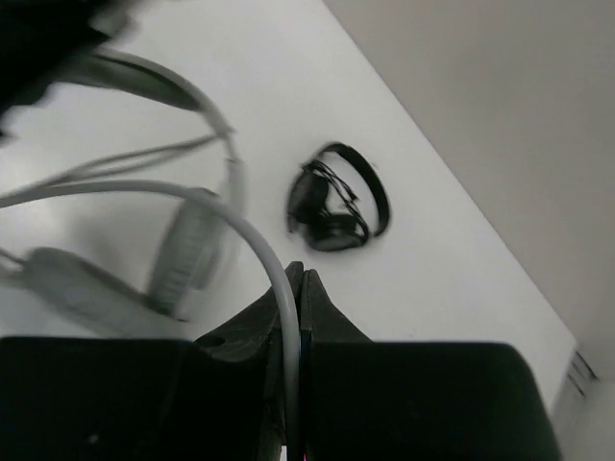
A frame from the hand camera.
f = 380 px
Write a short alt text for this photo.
Wrist-camera view of black headphones on a white surface, with a blurred pale headset and a curving cable close to the camera.
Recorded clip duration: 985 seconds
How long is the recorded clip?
985 seconds
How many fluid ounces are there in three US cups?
There are 24 US fluid ounces in three US cups.
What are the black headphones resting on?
The black headphones are resting on a plain white surface.
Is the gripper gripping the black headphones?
No, the black headphones are lying beyond the gripper's dark jaws and are not being gripped.
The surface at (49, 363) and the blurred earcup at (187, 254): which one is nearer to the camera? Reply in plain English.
It's the surface at (49, 363).
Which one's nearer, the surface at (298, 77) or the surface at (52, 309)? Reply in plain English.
Closer: the surface at (52, 309)
